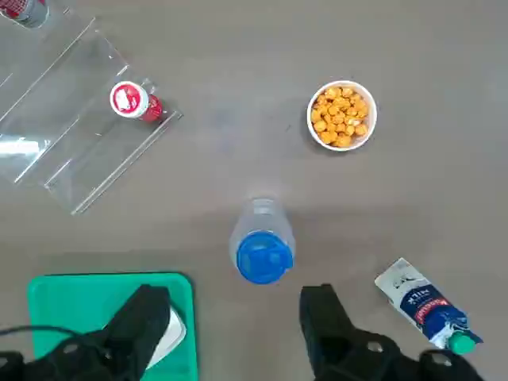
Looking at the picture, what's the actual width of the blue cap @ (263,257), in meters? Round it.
0.06 meters wide.
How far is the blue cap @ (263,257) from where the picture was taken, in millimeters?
The camera is 361 millimeters from the blue cap @ (263,257).
